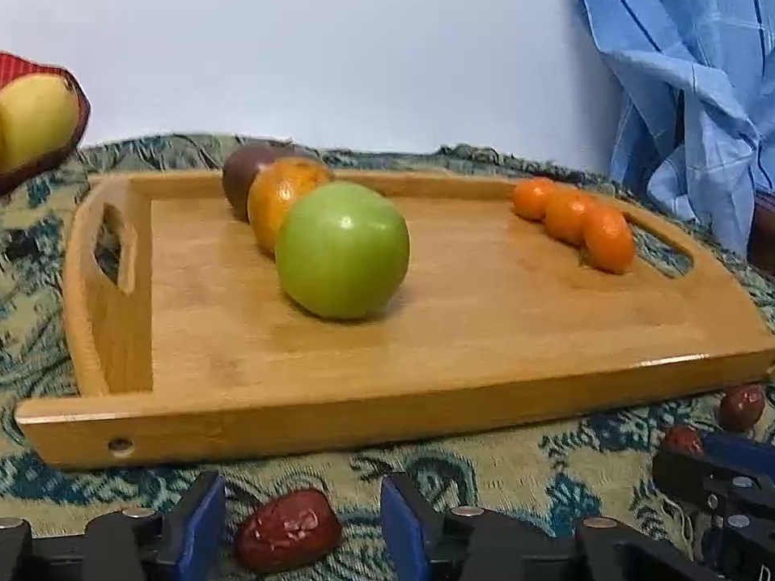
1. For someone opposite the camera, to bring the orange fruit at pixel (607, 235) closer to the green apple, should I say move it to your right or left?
right
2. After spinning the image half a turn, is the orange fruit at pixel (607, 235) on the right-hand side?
no
